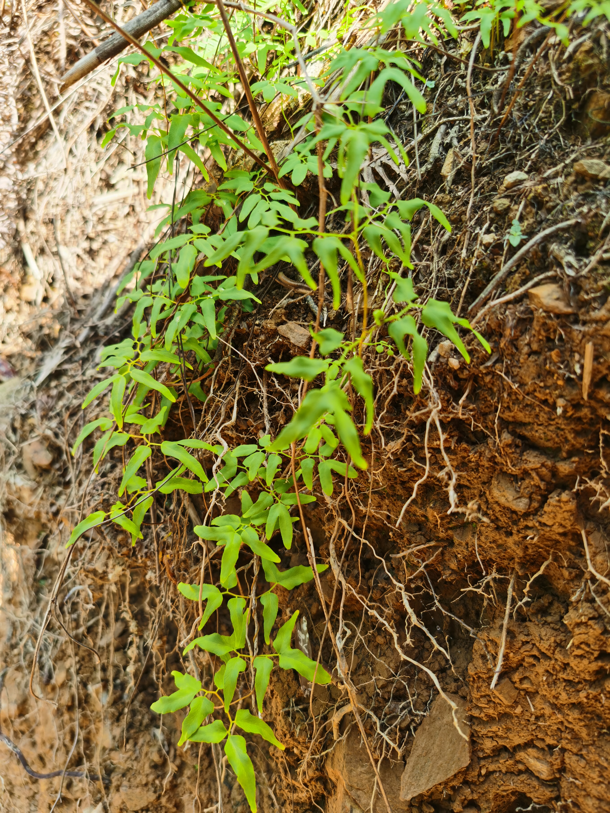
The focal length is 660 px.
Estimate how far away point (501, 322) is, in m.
0.392
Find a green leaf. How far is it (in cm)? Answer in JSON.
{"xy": [416, 346], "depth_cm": 34.0}
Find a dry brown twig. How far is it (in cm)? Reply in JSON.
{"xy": [503, 632], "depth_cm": 41.8}
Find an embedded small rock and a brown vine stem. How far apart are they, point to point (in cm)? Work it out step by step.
Embedded small rock: pixel (437, 749), depth ≈ 44.2 cm
Brown vine stem: pixel (320, 229), depth ≈ 35.4 cm
Difference in the image plane ≈ 33.5 cm
Depth difference = 44.2 - 35.4 = 8.8 cm
Distance = sqrt(difference in the image plane^2 + depth difference^2) = sqrt(33.5^2 + 8.8^2) = 34.6 cm
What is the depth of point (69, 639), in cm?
59.1
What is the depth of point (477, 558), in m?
0.421
